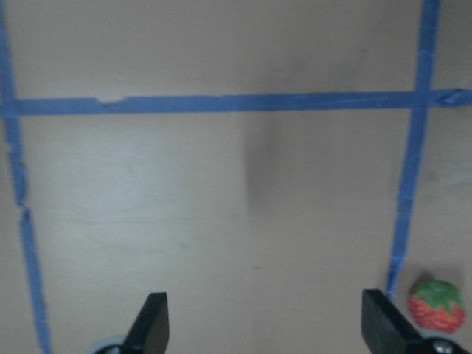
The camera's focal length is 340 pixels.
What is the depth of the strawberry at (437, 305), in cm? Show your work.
True span ≈ 3.2 cm
Opposite edges: (432, 330), (442, 281)
Apparent span = sqrt((442 - 432)^2 + (330 - 281)^2) = 50 px
Depth = focal length * true span / apparent span = 340 * 3.2 / 50 = 21.8 cm
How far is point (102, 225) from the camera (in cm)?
22.7
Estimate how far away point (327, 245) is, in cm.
22.8
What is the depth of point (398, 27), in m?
0.193
